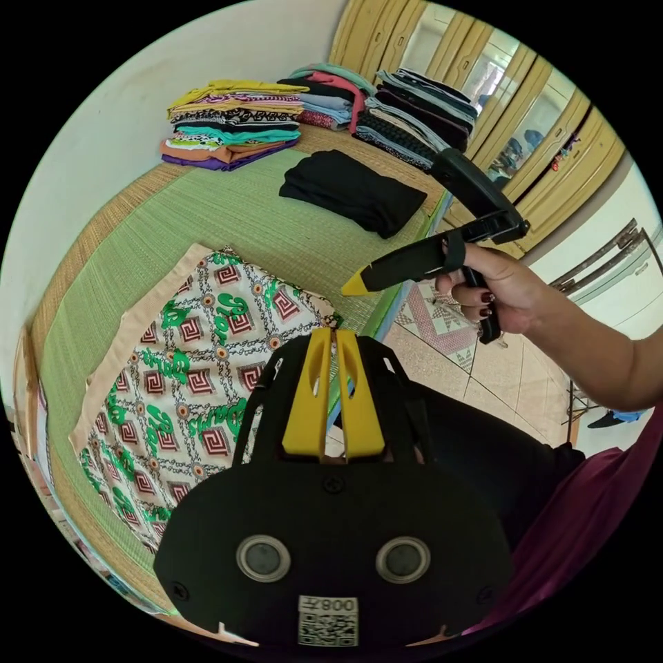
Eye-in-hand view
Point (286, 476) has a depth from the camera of 0.05 meters.
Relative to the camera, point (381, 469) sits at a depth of 0.05 meters.
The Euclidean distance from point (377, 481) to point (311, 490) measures 0.02 meters.
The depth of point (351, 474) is 0.05 meters.
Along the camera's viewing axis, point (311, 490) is 0.05 meters out.
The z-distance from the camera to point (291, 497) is 0.04 meters.
